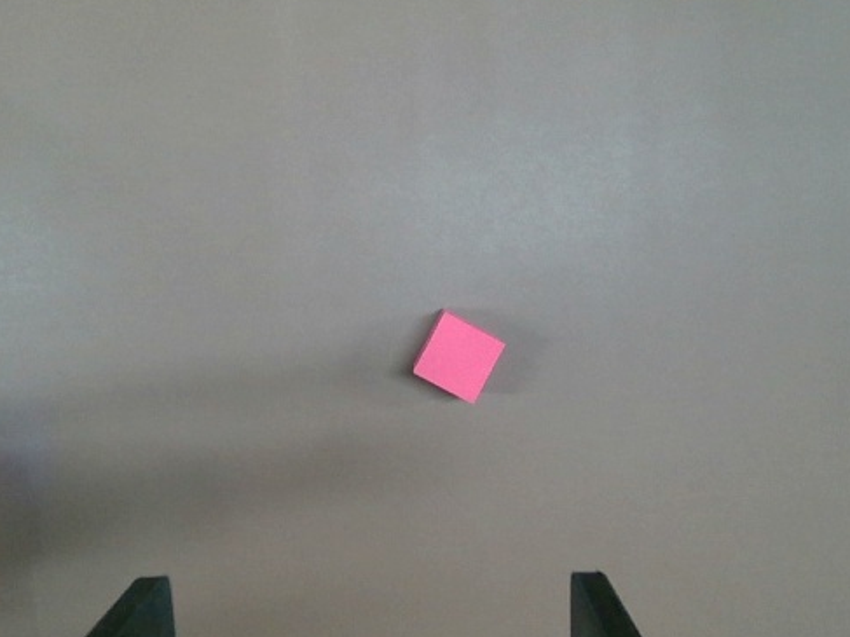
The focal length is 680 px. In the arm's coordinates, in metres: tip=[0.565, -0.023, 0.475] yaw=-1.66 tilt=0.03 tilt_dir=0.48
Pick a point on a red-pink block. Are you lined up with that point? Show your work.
Red-pink block: at (458, 358)
Spot straight below the gripper: (410, 358)
Gap right in the image ≈ 0.042 m
Gap up in the image ≈ 0.006 m
Image right, in the arm's axes = (cos(yaw), sin(yaw)) = (cos(-1.66), sin(-1.66)) = (-0.089, -0.996)
Image up, in the arm's axes = (-sin(yaw), cos(yaw)) = (0.996, -0.089)
Move = gap right * image right + gap up * image up = 0.042 * (-0.089, -0.996) + 0.006 * (0.996, -0.089) = (0.002, -0.042) m
Goal = tip + move = (0.565, -0.023) + (0.002, -0.042) = (0.567, -0.065) m
Length of the move = sqrt(0.002^2 + (-0.042)^2) = 0.042 m
Lined up (within 0.02 m)? 0.042 >= 0.02, so no
